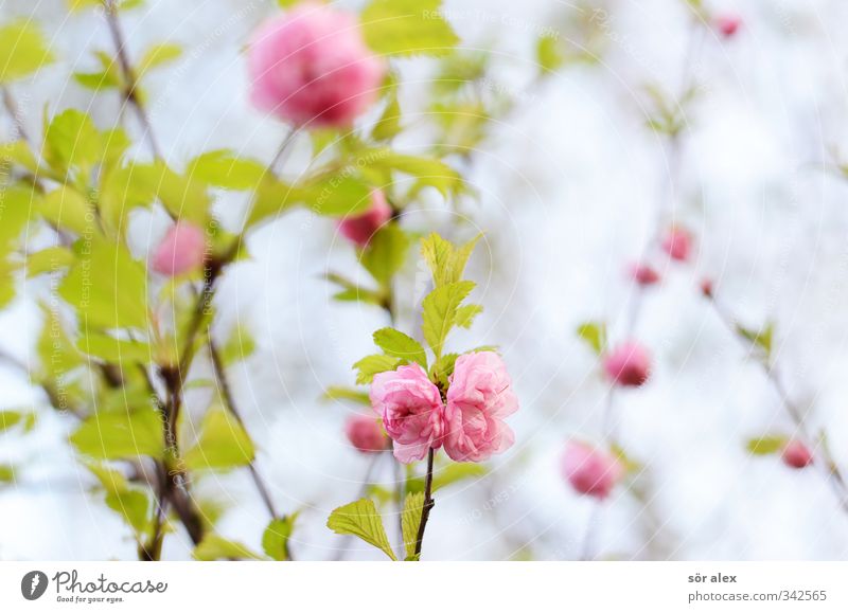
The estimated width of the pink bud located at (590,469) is 2.0cm.
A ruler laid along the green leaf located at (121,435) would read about 3.4cm.
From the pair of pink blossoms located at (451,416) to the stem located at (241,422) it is 10.0cm.
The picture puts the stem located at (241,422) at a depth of 44.6cm.
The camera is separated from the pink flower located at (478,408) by 38.6cm.
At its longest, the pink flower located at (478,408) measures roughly 3.6cm.
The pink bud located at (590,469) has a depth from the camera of 48.4cm.
